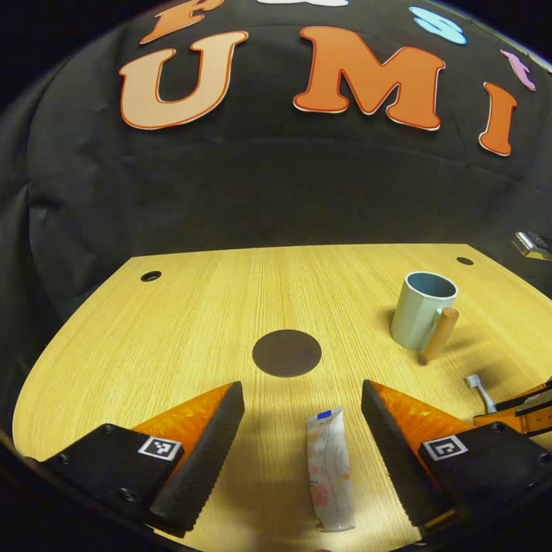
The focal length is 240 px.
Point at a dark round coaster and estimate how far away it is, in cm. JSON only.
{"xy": [287, 352], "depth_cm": 28.2}
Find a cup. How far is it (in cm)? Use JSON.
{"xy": [422, 311], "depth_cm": 25.0}
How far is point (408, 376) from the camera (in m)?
0.240
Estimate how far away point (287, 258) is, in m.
0.545
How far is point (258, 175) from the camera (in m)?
0.493
